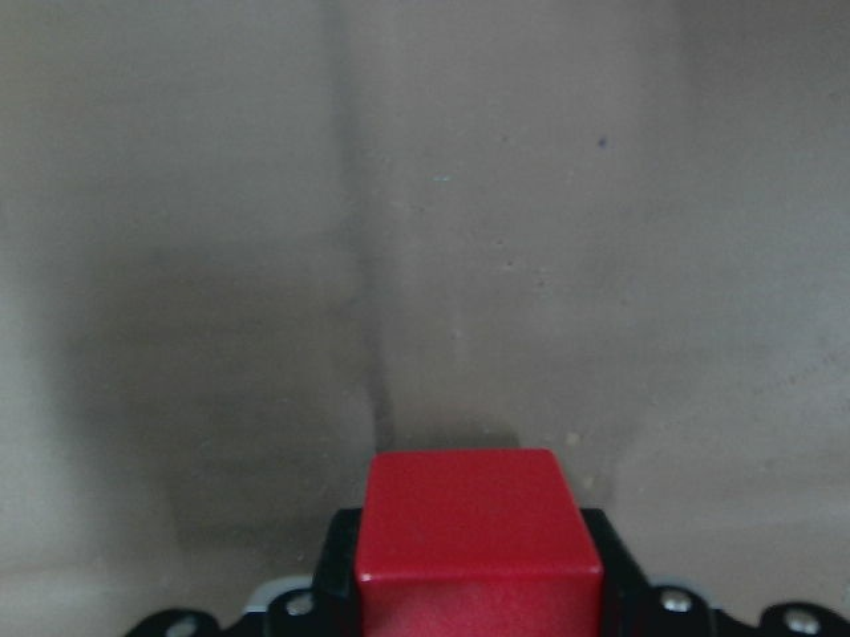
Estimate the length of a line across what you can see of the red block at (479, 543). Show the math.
Actual size ~ 4.9 cm
Edge pixels: (357, 543), (591, 543)
Size in the image = 591 - 357 = 234 px
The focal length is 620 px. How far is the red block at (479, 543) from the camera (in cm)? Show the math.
Depth = focal length * actual size / size in the image = 620 * 4.9 / 234 = 13.0 cm
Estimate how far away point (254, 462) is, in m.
0.178
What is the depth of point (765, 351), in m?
0.172
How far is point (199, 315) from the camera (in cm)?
16.8
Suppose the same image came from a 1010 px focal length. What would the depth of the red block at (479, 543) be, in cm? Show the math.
Depth = focal length * actual size / size in the image = 1010 * 4.9 / 234 = 21.1 cm
